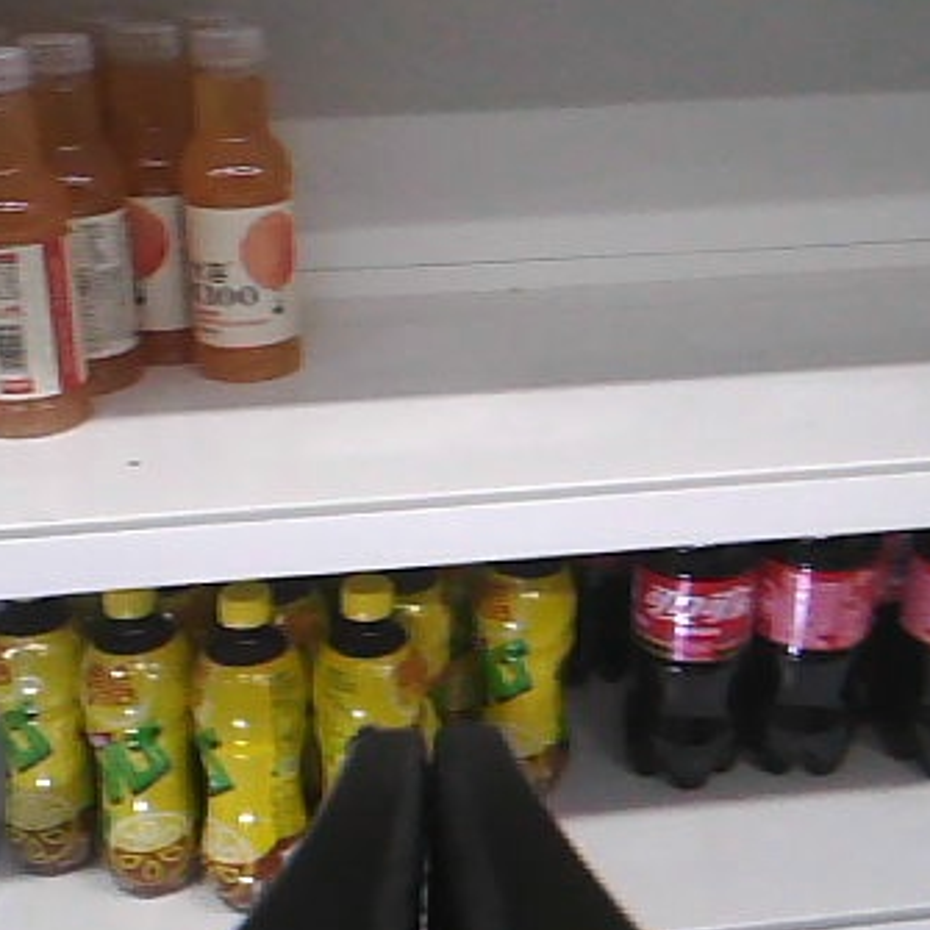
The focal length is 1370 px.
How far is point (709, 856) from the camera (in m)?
0.861
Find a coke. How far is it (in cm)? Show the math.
Location: (689, 589)
Opposite edges: (634, 661), (733, 667)
Apparent span = sqrt((733 - 634)^2 + (667 - 661)^2) = 99 px
Physical span ≈ 6.3 cm
Distance = focal length * physical span / apparent span = 1370 * 6.3 / 99 = 87.2 cm
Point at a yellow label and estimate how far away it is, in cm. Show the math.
Location: (245, 706)
Opposite edges: (201, 757), (301, 757)
Apparent span = 301 - 201 = 100 px
Physical span ≈ 5.7 cm
Distance = focal length * physical span / apparent span = 1370 * 5.7 / 100 = 78.1 cm
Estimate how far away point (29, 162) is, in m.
0.689
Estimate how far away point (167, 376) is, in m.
0.817
